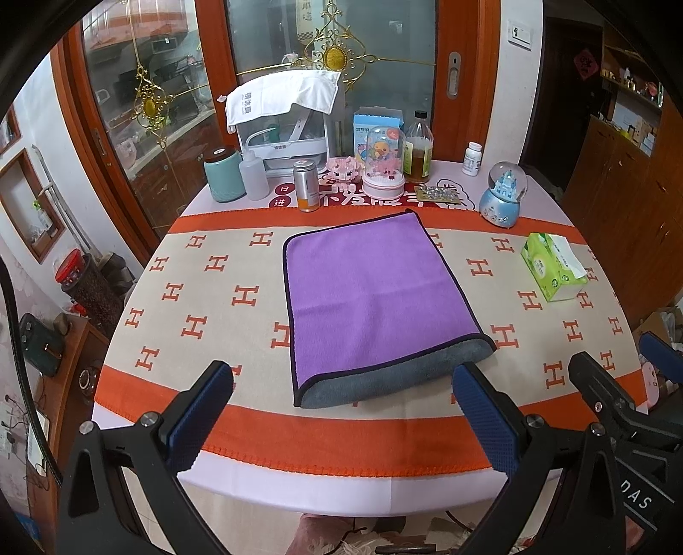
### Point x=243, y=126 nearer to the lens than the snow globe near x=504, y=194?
no

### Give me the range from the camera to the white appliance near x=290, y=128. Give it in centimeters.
It's roughly 59.4 cm from the lens.

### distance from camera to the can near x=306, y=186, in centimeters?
Approximately 53.6 cm.

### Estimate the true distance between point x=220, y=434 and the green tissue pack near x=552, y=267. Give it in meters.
Looks like 0.619 m.

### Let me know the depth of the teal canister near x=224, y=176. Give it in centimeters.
58.5 cm from the camera.

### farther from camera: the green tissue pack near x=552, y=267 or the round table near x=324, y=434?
The green tissue pack is farther.

